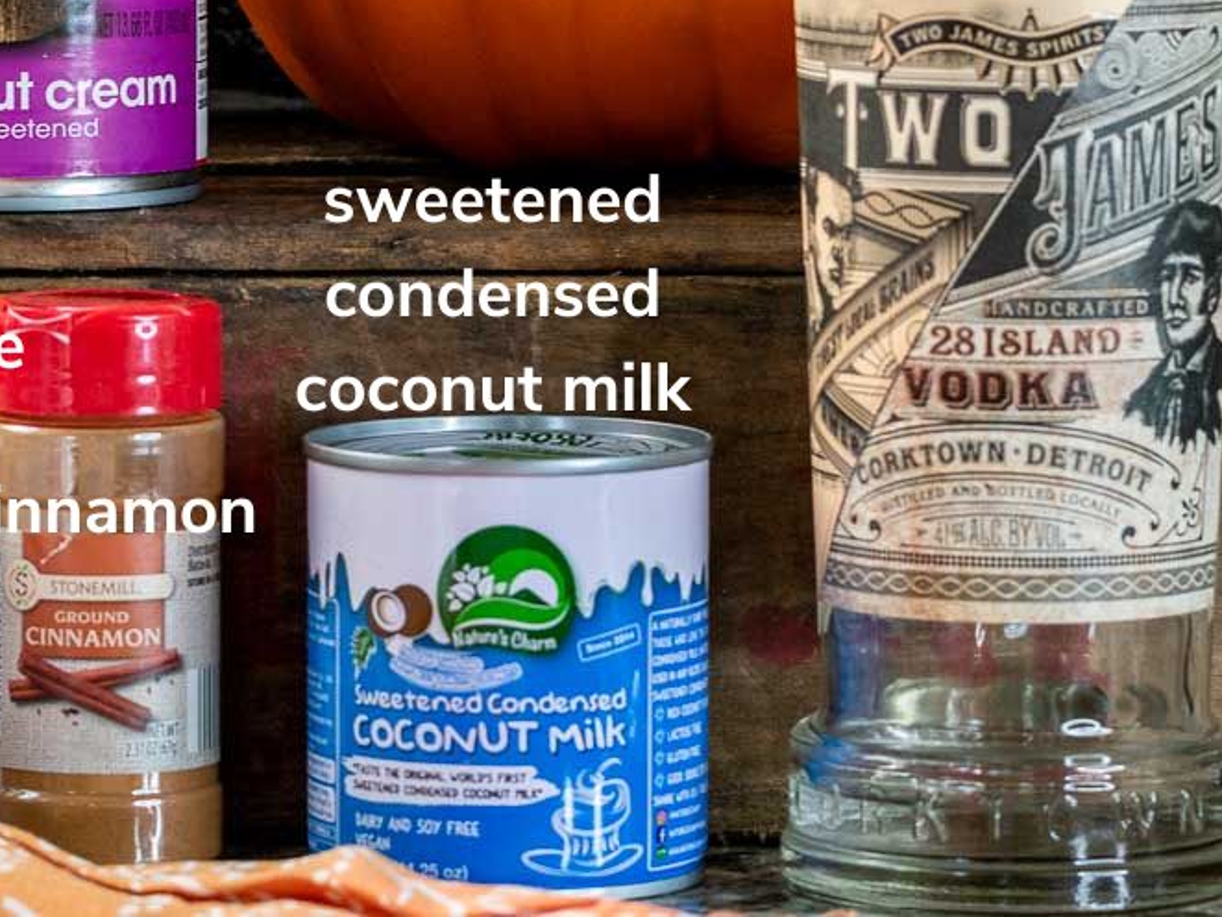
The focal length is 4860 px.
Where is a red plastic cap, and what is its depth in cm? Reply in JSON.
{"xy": [104, 354], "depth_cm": 87.6}
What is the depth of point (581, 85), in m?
0.981
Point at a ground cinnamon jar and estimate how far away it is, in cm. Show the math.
Location: (102, 574)
Edges: (97, 294), (106, 862)
Apparent size = sqrt((106 - 97)^2 + (862 - 294)^2) = 568 px
Physical size: about 10.4 cm
Depth = focal length * physical size / apparent size = 4860 * 10.4 / 568 = 89.0 cm
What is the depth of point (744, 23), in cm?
96.1
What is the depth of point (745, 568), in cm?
93.1
